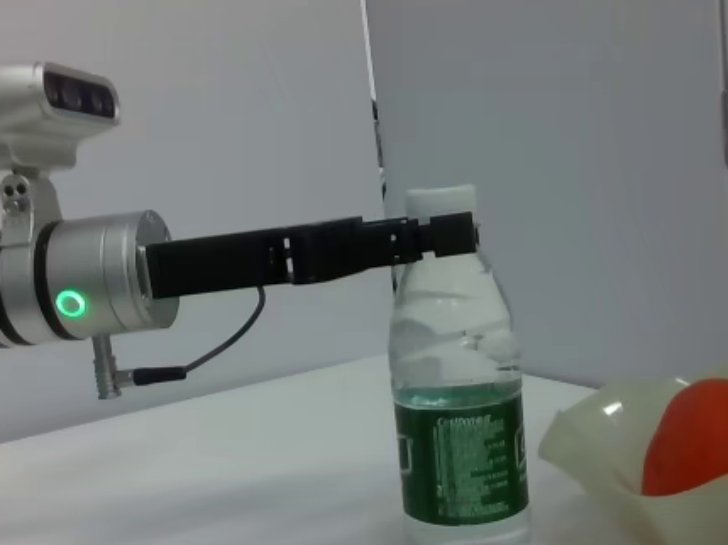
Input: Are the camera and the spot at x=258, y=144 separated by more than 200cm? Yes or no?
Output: no
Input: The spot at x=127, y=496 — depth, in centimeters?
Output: 65.8cm
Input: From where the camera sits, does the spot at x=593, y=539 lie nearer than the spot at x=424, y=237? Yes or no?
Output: no
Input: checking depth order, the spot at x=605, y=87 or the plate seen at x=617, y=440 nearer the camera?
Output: the plate seen at x=617, y=440
